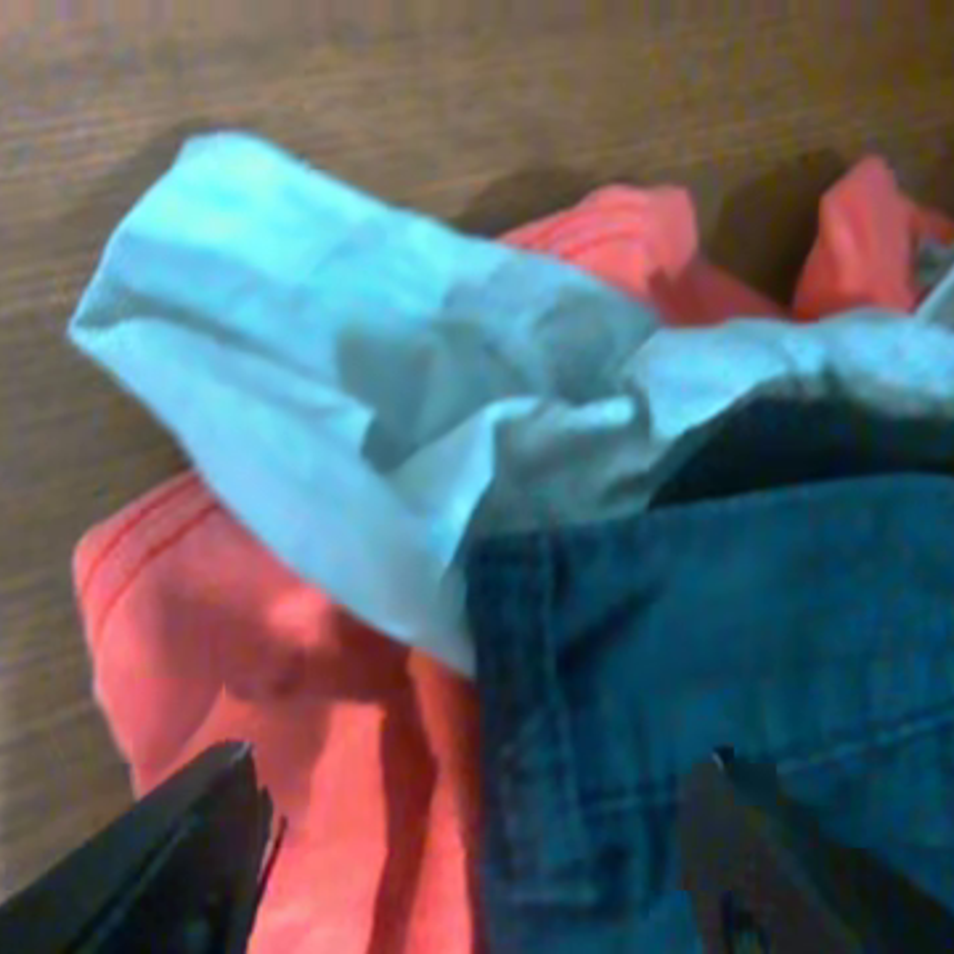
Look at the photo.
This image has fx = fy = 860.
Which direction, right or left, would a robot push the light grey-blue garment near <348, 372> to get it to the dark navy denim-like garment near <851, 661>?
right
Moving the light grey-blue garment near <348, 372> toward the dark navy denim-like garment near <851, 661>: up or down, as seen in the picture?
down
